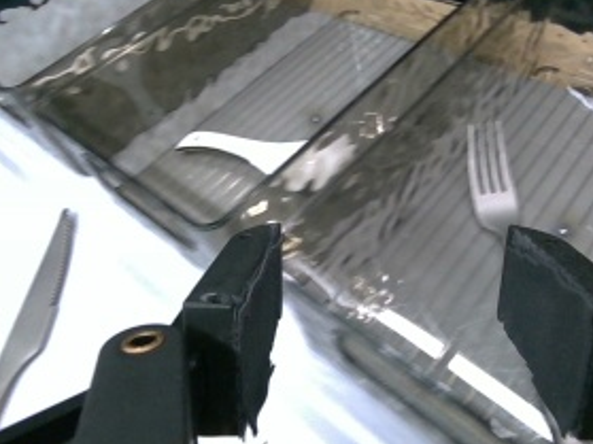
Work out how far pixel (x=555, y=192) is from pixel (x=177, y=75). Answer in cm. Estimated: 26.3 centimetres.
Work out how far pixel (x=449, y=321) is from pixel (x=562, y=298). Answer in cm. Estimated: 14.8 centimetres.
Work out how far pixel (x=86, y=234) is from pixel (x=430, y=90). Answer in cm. Estimated: 22.6 centimetres.
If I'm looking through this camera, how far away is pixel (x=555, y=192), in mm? About 244 millimetres.
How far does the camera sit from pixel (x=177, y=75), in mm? Looks like 339 millimetres.
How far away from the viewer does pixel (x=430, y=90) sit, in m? Around 0.208 metres.
